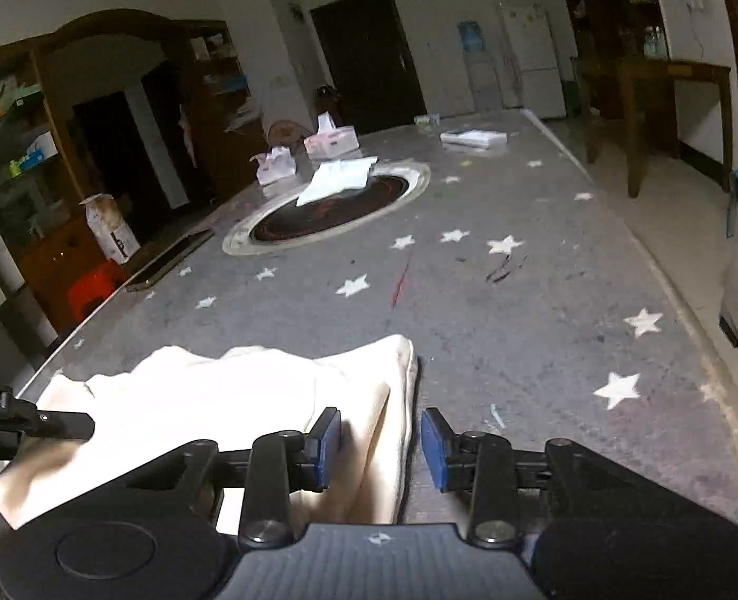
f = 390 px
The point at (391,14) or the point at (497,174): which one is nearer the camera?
the point at (497,174)
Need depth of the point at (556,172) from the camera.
16.5 inches
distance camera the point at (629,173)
68.9 inches
